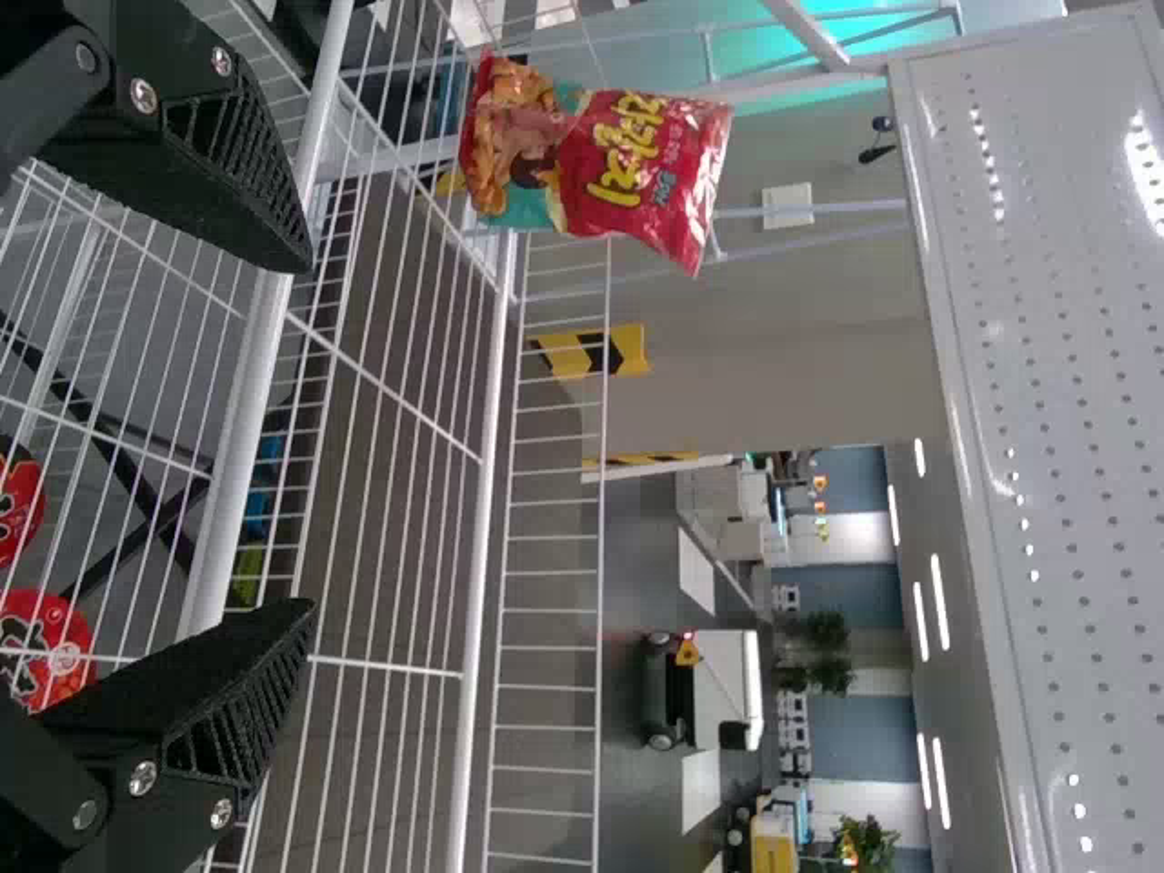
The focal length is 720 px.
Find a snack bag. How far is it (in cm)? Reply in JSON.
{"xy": [571, 159], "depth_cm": 56.2}
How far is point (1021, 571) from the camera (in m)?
0.44
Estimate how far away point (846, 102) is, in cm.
181.9
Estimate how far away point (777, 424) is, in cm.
211.6
